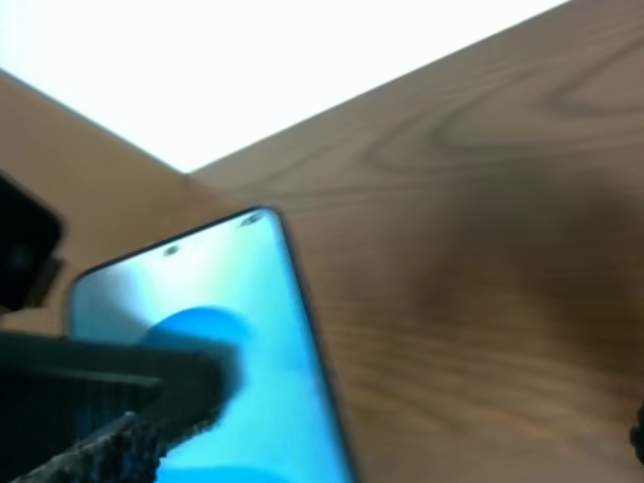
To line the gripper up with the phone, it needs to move 1 inch left.
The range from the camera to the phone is 5 inches.
